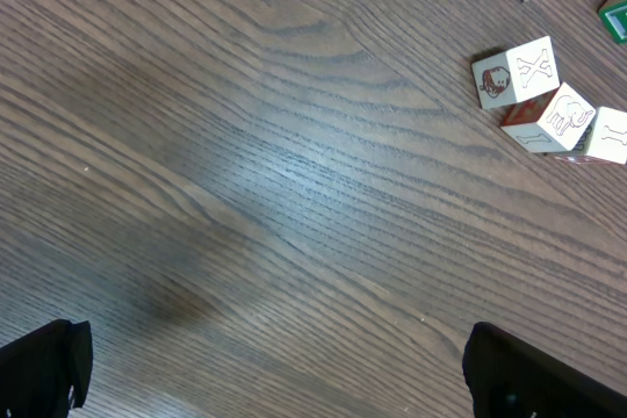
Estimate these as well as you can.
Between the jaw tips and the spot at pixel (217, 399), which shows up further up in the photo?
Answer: the jaw tips
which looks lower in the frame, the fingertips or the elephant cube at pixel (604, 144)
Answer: the fingertips
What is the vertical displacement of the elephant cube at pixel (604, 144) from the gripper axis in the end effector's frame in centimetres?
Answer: up: 0.7 centimeters
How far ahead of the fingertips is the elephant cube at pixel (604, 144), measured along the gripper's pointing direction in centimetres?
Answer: 15.4 centimeters
